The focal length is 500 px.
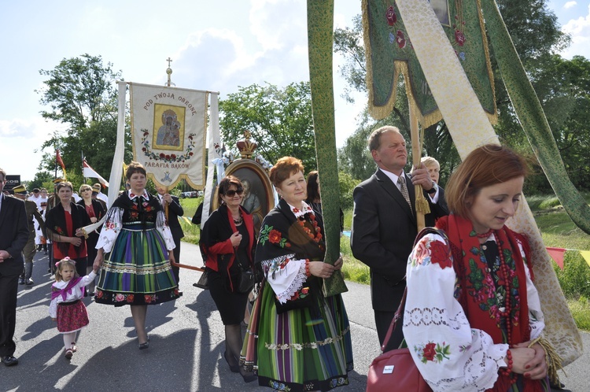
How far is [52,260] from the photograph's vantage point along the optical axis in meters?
10.9

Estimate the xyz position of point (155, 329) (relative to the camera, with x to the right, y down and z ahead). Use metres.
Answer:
(-1.76, 1.68, 6.30)

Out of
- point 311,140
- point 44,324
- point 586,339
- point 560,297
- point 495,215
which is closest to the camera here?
point 495,215

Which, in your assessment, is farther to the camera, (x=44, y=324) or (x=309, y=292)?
(x=44, y=324)

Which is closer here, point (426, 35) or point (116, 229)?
point (426, 35)

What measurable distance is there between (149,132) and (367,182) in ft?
17.6

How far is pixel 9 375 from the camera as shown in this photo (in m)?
4.88

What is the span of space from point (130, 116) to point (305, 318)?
5.47m

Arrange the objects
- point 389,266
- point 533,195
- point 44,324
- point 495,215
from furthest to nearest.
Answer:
point 533,195, point 44,324, point 389,266, point 495,215

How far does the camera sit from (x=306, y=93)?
122 feet

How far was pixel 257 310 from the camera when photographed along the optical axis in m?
3.54

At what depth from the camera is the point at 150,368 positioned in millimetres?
4852

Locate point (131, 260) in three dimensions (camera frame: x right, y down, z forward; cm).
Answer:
(-186, 74, 570)

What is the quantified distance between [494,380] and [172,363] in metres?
3.94

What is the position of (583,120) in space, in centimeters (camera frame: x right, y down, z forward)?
(1560, -411, 2706)

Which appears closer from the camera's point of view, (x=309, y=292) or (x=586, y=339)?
(x=309, y=292)

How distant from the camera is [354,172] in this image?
28672 millimetres

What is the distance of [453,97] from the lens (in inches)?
90.1

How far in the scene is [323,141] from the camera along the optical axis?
9.35ft

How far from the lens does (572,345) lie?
84.3 inches

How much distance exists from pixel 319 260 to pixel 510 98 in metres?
1.59

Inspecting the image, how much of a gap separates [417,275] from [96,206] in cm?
886

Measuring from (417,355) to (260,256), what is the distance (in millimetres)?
1779
